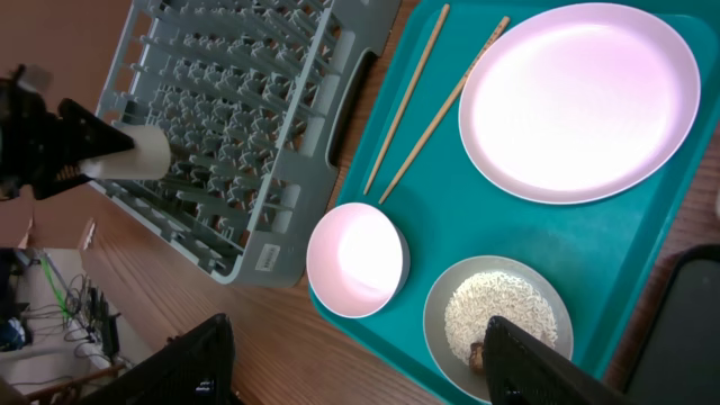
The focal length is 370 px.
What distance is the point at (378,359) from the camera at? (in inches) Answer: Approximately 15.9 in.
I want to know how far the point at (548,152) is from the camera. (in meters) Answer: The point at (548,152) sits about 0.340 m away.
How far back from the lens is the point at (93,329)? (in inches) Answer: That's 76.8 in.
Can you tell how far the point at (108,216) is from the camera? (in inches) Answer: Around 31.2 in.
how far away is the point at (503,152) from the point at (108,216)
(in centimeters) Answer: ~81.7 cm
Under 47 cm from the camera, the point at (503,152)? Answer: Yes
